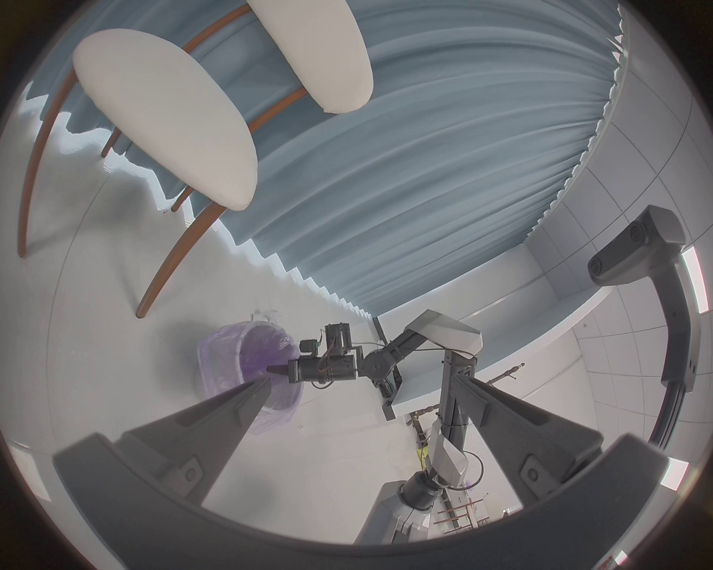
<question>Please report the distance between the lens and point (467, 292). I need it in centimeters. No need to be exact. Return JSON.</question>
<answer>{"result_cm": 266}</answer>
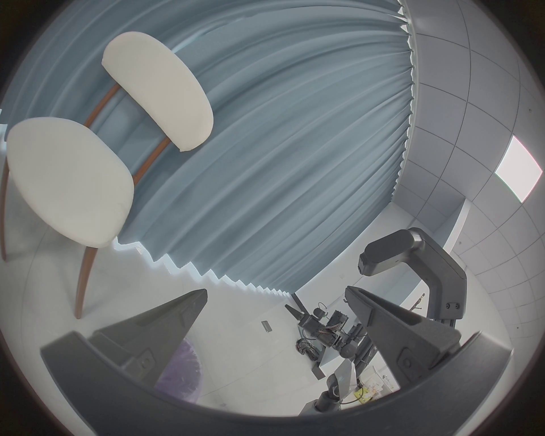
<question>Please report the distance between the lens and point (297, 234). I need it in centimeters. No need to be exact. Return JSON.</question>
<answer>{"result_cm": 137}</answer>
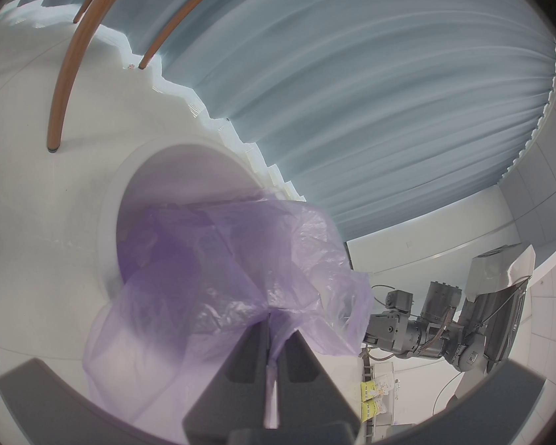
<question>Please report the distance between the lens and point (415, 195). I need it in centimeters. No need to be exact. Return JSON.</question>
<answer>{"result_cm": 149}</answer>
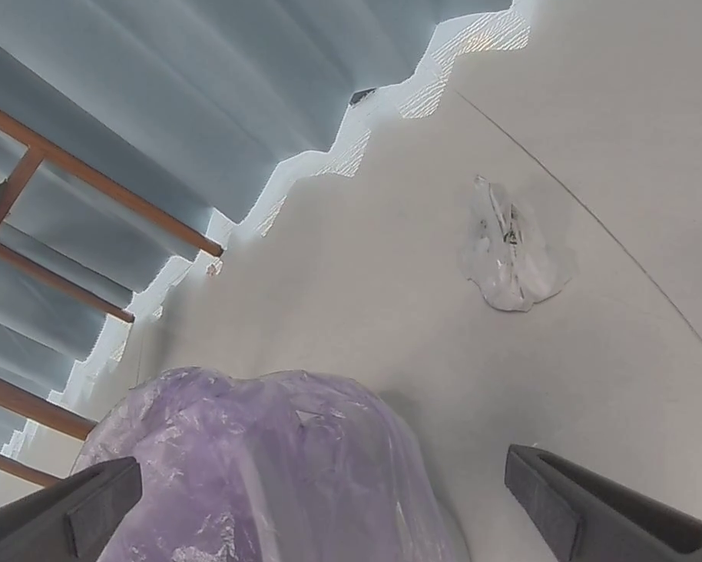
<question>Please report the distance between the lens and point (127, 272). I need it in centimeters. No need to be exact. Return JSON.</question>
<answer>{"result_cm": 83}</answer>
